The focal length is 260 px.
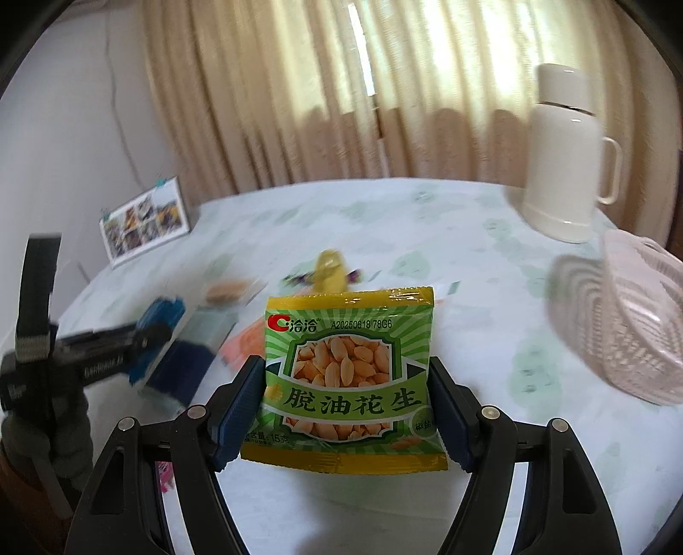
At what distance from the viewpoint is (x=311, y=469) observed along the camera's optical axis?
0.081 meters

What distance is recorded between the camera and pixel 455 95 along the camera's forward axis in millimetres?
626

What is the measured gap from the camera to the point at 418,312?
105 millimetres

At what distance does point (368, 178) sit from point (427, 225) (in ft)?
1.957

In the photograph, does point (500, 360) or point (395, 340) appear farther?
point (500, 360)

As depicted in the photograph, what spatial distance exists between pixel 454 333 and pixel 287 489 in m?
0.164

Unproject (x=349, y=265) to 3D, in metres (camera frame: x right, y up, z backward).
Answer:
(0.008, 0.027, -0.296)

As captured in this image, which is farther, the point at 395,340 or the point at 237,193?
the point at 237,193

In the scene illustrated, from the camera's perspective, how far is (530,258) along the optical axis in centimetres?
24.5

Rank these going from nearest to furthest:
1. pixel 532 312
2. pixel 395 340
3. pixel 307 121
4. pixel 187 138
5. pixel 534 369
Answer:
pixel 395 340
pixel 534 369
pixel 532 312
pixel 307 121
pixel 187 138

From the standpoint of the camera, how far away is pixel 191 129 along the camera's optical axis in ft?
3.026

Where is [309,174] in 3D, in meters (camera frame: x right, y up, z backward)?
(-0.125, 0.444, -0.949)

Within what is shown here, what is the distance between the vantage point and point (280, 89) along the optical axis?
0.719 metres

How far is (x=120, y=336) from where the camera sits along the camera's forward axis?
0.143 metres

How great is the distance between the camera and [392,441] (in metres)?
0.083

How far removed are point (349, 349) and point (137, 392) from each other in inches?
9.45

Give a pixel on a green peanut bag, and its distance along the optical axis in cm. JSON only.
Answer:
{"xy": [348, 363], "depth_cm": 10.1}

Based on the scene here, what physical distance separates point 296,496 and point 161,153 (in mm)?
1476
